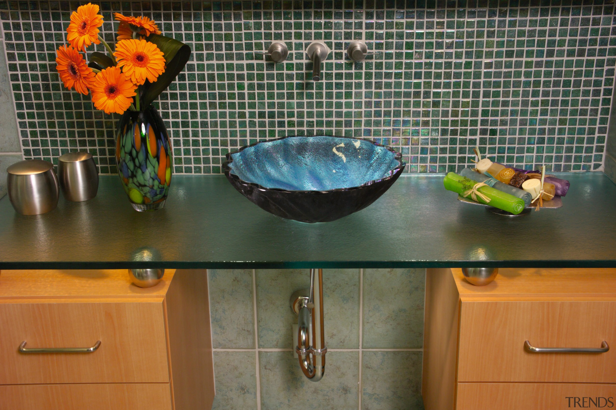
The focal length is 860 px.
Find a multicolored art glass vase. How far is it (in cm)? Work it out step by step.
Location: (144, 158)
Endpoints: (139, 111), (149, 209)
Span in pixels = sqrt((149 - 139)^2 + (209 - 111)^2) = 99 px
Physical span: about 20.9 cm
Depth = focal length * physical span / span in pixels = 860 * 20.9 / 99 = 181.6 cm
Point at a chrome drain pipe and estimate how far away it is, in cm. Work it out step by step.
Location: (304, 323)
Endpoints: (311, 269), (311, 380)
Span in pixels = 380 - 269 = 111 px
Physical span: about 27.0 cm
Depth = focal length * physical span / span in pixels = 860 * 27.0 / 111 = 209.2 cm
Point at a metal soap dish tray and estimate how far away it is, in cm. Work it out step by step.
Location: (524, 211)
Endpoints: (458, 199), (561, 205)
Span in pixels = sqrt((561 - 458)^2 + (205 - 199)^2) = 103 px
Physical span: about 22.0 cm
Depth = focal length * physical span / span in pixels = 860 * 22.0 / 103 = 183.7 cm
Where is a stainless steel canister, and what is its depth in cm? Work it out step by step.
Location: (32, 187)
Endpoints: (23, 161), (42, 212)
Span in pixels = sqrt((42 - 23)^2 + (212 - 161)^2) = 54 px
Physical span: about 11.9 cm
Depth = focal length * physical span / span in pixels = 860 * 11.9 / 54 = 189.5 cm
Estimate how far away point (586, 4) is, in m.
1.939
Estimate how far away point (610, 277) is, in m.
1.749
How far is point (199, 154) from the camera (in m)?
2.089
